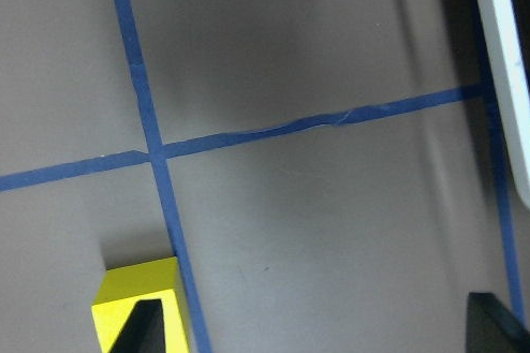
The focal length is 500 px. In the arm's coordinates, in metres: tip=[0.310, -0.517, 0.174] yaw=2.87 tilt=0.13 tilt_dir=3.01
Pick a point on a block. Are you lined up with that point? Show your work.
Block: at (155, 279)
Spot straight below the gripper: (259, 187)
Error right in the picture ≈ -0.071 m
Error up in the picture ≈ -0.054 m
Picture right, in the arm's axes = (cos(yaw), sin(yaw)) = (cos(2.87), sin(2.87)) = (-0.963, 0.268)
Picture up, in the arm's axes = (-sin(yaw), cos(yaw)) = (-0.268, -0.963)
Move = error right * picture right + error up * picture up = -0.071 * (-0.963, 0.268) + (-0.054) * (-0.268, -0.963) = (0.083, 0.033) m
Goal = tip + move = (0.310, -0.517) + (0.083, 0.033) = (0.393, -0.484) m
Distance to move = sqrt(0.083^2 + 0.033^2) = 0.089 m
Lined up (within 0.02 m)? 0.089 >= 0.02, so no
